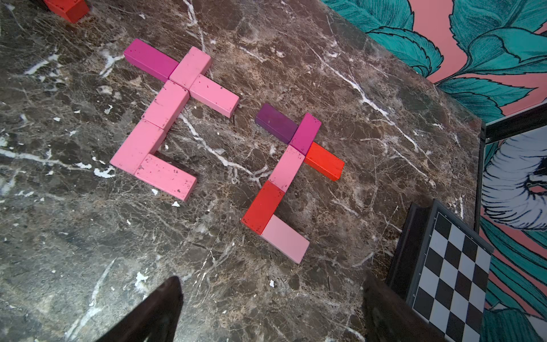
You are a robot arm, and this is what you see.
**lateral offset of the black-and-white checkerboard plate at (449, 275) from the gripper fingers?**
Approximately 0.252 m right.

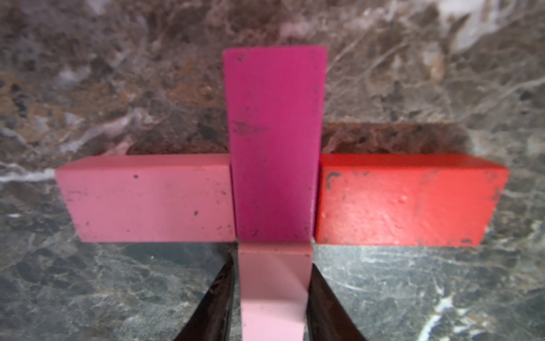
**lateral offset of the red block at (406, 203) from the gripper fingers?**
Approximately 0.048 m right.

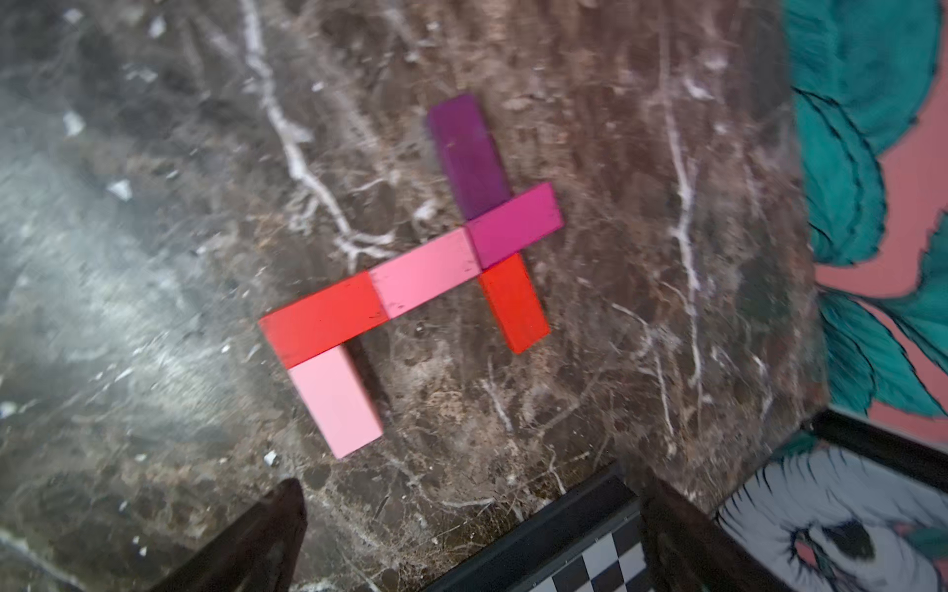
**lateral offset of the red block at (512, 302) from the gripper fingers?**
Approximately 0.026 m right.

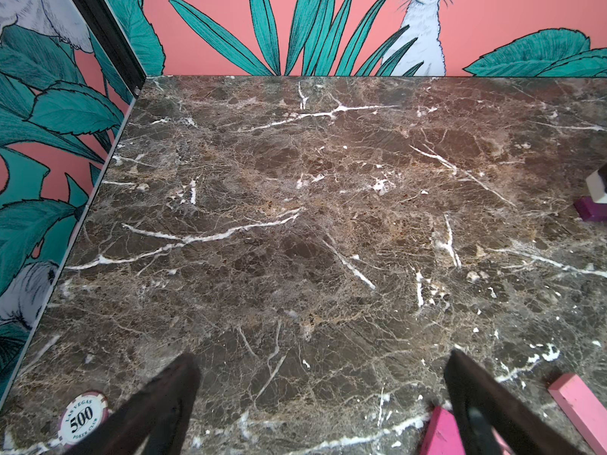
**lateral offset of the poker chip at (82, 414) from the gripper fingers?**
Approximately 0.220 m left.

